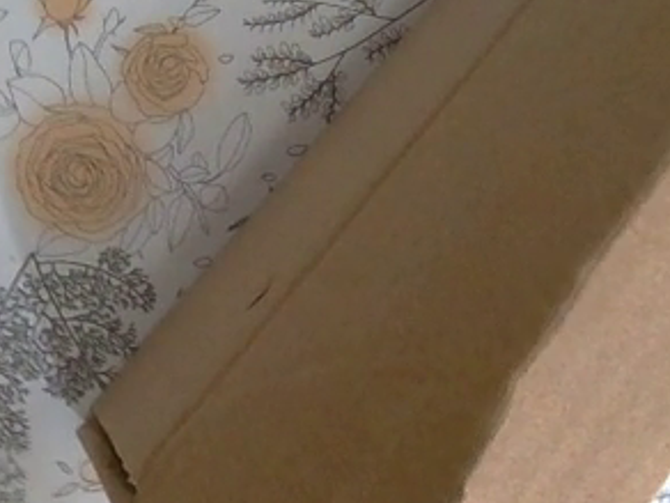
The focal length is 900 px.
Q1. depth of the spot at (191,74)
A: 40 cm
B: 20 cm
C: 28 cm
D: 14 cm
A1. C

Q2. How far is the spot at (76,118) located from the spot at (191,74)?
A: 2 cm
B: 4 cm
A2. B

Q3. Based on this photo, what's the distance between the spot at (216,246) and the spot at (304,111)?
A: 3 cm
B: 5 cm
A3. B

